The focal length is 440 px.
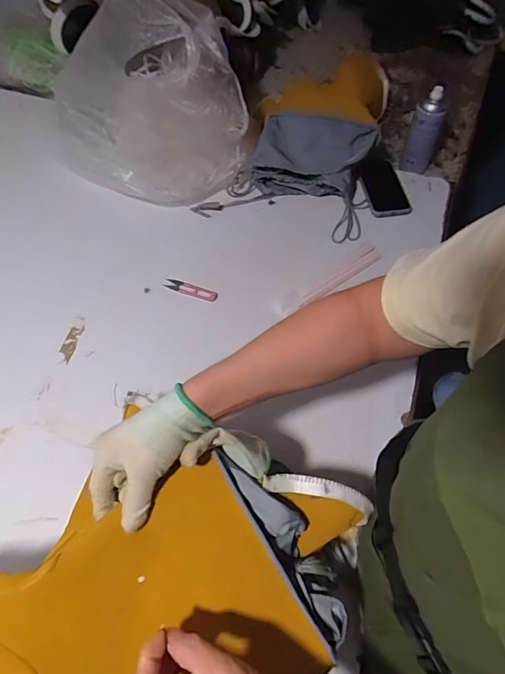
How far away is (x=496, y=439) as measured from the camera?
0.833 ft

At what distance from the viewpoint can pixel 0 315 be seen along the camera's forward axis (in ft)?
2.534

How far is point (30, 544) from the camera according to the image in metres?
0.593

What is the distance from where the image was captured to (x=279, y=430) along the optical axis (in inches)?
25.66

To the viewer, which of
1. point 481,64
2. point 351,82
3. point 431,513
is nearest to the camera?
point 431,513

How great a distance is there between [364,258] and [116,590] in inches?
26.06

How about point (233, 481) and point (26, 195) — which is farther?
point (26, 195)

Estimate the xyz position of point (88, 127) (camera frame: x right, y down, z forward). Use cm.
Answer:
(-32.0, -40.8, 85.1)

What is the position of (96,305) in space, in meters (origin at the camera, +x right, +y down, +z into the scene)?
(-0.279, -0.057, 0.782)

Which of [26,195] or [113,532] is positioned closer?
[113,532]

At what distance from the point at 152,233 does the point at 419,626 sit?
75.0cm

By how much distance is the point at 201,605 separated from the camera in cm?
38.6

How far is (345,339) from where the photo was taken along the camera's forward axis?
1.309 ft

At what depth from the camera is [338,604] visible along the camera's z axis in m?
0.417

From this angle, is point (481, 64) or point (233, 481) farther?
point (481, 64)

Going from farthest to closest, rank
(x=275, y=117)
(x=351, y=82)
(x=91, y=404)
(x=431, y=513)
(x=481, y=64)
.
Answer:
(x=481, y=64) > (x=351, y=82) > (x=275, y=117) > (x=91, y=404) > (x=431, y=513)

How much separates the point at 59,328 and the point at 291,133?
0.547m

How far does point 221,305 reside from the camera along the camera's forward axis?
774mm

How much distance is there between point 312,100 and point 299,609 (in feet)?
3.456

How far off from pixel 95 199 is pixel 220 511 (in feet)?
2.313

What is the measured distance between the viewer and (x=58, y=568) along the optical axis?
1.236ft

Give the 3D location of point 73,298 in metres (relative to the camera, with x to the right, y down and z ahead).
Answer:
(-0.318, -0.068, 0.777)

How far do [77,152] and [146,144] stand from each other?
0.186 meters
